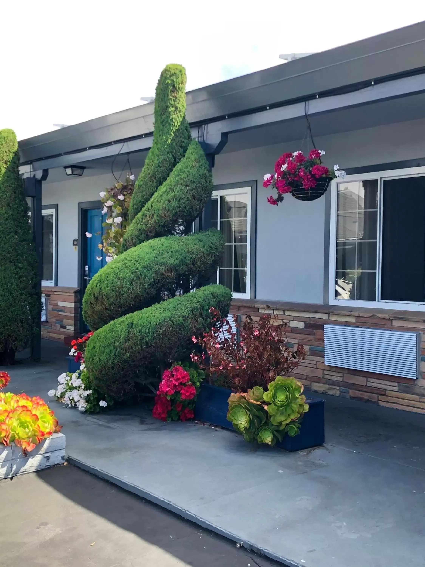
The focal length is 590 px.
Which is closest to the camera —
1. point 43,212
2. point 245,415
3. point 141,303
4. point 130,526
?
point 130,526

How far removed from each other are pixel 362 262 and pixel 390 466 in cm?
284

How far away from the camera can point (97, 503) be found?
3.84 meters

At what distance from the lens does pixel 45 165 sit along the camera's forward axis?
8.73 m

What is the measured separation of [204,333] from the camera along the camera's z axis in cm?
551

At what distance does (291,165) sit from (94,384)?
2.88m

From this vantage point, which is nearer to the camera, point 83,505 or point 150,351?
point 83,505

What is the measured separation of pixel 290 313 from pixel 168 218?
7.55 ft

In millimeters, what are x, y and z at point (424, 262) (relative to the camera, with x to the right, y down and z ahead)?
(2229, -216, 6188)

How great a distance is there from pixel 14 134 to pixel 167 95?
3646 millimetres

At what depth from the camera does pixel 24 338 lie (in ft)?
27.8

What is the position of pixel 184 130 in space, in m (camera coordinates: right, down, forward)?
(-0.28, -1.55, 5.93)

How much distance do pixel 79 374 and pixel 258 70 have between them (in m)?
3.57

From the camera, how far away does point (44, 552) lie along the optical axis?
3.18 metres

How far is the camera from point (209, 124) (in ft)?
19.7

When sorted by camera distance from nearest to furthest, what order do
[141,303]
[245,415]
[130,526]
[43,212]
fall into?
1. [130,526]
2. [245,415]
3. [141,303]
4. [43,212]

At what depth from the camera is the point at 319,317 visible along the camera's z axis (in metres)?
6.90

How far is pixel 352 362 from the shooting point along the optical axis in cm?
651

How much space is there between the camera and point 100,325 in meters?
5.94

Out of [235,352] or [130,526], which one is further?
[235,352]

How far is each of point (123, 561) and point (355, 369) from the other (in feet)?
13.2

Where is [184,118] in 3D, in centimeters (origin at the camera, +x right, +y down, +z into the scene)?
(-29, -167, 592)
